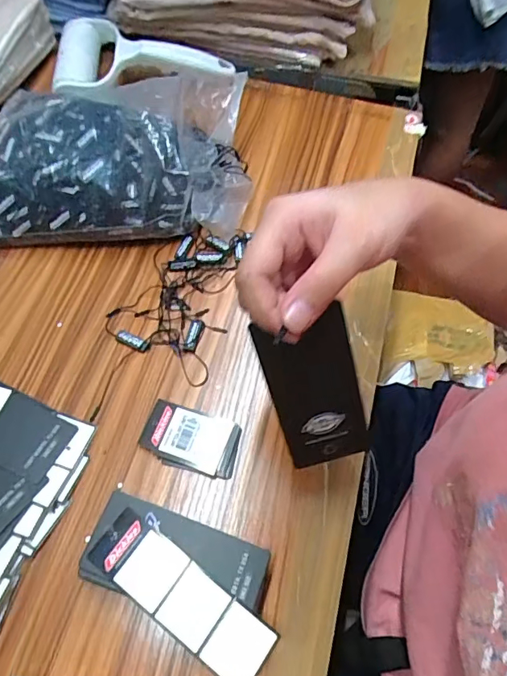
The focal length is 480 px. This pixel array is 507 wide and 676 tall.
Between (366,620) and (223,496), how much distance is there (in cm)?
17.0

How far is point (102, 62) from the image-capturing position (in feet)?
1.80

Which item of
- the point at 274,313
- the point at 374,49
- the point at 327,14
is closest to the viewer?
the point at 274,313

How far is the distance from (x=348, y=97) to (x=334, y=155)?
9.2cm

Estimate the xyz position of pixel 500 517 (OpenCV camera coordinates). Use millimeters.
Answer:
(127, 93, 246)

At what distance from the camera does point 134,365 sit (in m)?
0.39

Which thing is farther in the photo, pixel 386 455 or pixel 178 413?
pixel 386 455

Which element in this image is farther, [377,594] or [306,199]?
[377,594]

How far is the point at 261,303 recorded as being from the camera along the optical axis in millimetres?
224

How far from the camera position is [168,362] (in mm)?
390

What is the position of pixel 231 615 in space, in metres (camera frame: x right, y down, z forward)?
(-0.013, 0.162, 0.279)

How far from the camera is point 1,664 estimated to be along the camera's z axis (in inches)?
11.38

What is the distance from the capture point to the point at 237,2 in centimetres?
49.3

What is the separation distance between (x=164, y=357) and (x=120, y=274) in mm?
95

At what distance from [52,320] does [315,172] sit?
0.30 metres

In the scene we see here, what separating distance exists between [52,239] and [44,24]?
26.9cm

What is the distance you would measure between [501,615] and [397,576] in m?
0.16

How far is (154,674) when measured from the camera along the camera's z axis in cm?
29.1

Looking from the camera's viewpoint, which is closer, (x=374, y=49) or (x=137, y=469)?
(x=137, y=469)

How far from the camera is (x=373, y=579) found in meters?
0.40

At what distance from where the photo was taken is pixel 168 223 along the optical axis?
42.1 centimetres

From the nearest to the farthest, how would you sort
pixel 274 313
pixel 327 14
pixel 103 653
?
1. pixel 274 313
2. pixel 103 653
3. pixel 327 14

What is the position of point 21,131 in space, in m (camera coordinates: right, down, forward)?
(-0.199, -0.177, 0.409)
